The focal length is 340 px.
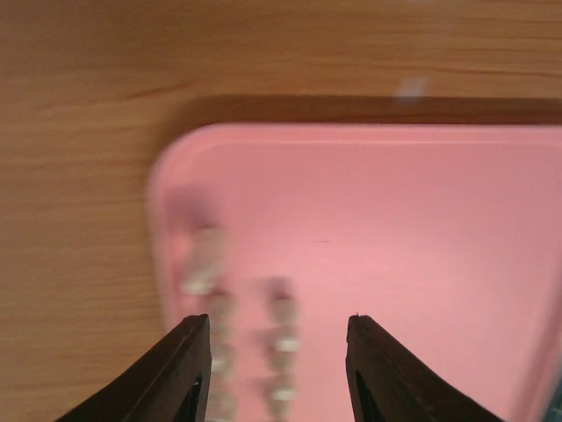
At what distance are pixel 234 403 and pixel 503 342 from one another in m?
0.17

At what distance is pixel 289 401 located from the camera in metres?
0.21

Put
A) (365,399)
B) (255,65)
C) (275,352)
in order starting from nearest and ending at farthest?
(365,399) < (255,65) < (275,352)

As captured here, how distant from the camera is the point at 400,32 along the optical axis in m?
0.14

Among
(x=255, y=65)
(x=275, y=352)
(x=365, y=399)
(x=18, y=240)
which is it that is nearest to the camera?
(x=365, y=399)

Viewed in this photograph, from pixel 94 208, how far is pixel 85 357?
3.72 inches

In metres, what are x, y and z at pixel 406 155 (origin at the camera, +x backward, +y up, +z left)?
(-0.161, 0.027, -0.060)

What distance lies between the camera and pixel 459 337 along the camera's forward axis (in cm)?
20.3

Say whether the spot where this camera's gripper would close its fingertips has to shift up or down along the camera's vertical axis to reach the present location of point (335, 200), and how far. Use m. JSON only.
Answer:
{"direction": "up", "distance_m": 0.041}

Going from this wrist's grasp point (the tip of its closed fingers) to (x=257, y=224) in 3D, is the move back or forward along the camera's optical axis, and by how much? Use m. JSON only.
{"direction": "forward", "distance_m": 0.075}

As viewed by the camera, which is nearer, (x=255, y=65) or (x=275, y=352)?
(x=255, y=65)

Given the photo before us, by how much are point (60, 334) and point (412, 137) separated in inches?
8.39

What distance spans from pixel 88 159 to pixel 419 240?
0.17 m

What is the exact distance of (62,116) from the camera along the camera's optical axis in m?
0.15

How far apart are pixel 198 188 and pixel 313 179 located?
54 mm

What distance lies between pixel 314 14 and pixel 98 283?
0.547 ft

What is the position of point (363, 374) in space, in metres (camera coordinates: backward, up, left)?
(-0.079, -0.038, -0.020)

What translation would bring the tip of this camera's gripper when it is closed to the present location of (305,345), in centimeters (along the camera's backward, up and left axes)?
(-10.4, -4.2, -1.5)

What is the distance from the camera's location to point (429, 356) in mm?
207

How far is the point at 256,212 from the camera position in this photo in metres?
0.17

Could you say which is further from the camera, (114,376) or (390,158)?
(114,376)

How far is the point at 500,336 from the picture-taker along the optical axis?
8.01 inches

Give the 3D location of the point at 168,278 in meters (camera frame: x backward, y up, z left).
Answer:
(-0.166, -0.032, 0.053)

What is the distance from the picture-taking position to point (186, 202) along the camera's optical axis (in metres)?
0.16

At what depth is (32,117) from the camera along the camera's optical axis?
14.9 centimetres

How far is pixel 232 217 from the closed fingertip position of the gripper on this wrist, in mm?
83
